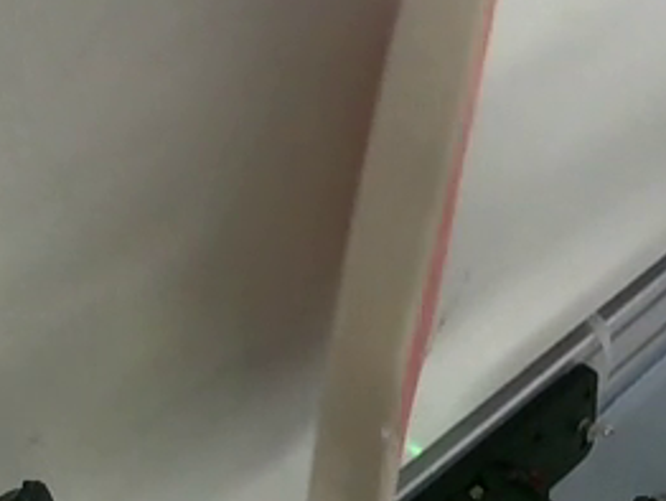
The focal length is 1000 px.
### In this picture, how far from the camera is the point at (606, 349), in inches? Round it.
It's about 21 inches away.

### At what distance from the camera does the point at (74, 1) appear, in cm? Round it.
Approximately 25 centimeters.

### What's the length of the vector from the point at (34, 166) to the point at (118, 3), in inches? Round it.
It comes to 2 inches.

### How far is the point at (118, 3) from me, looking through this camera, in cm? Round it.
About 26 centimeters.

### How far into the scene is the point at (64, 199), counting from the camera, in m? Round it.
The point at (64, 199) sits about 0.27 meters away.

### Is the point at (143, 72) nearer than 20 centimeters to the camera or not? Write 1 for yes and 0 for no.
0

